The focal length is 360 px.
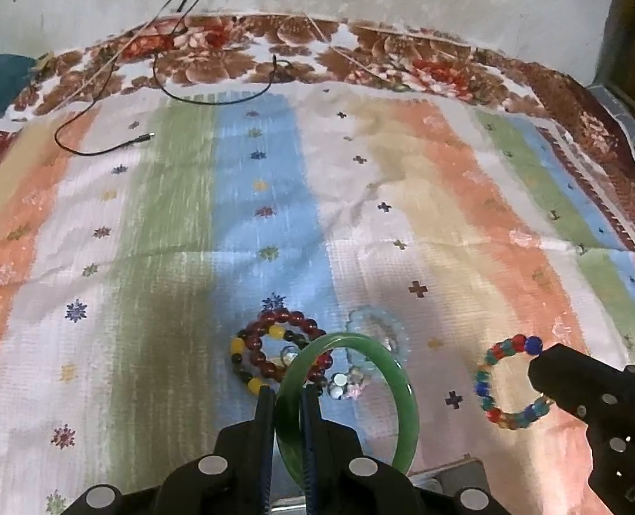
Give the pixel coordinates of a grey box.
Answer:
[456, 473]

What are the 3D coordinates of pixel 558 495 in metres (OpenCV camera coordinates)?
(0.229, 0.202, 0.219)

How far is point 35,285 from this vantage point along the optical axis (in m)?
0.292

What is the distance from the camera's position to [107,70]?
61.2 centimetres

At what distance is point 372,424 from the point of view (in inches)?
10.23

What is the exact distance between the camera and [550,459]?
244 millimetres

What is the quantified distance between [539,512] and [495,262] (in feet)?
0.914

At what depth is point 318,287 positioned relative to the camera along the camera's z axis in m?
0.338

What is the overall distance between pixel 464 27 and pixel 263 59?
0.594 m

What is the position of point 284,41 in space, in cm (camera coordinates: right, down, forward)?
(-6.3, -51.0, 73.3)

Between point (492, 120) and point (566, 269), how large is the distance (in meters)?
0.400

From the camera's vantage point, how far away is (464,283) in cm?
36.3

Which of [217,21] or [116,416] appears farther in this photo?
[217,21]

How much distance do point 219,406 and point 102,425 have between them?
9.8 centimetres

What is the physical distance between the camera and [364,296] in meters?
0.336

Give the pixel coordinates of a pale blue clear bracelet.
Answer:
[377,328]

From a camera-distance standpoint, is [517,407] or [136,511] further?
[517,407]

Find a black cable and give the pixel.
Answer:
[103,153]

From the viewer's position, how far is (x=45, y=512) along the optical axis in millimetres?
158

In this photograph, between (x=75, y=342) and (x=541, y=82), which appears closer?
(x=75, y=342)

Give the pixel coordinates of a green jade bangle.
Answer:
[391, 374]
